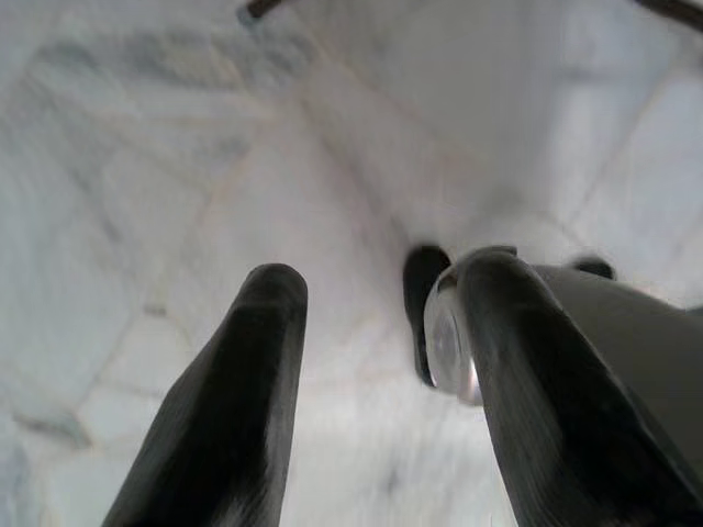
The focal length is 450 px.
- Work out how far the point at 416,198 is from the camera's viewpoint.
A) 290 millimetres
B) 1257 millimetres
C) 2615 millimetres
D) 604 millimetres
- D)
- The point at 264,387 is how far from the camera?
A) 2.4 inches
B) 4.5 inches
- A)
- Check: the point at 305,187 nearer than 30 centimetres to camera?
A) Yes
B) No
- B)
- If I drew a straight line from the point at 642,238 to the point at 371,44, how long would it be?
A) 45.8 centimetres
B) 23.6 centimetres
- A)
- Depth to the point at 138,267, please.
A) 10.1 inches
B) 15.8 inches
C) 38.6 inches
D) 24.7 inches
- D)
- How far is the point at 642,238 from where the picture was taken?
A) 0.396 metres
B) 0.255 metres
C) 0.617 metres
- C)
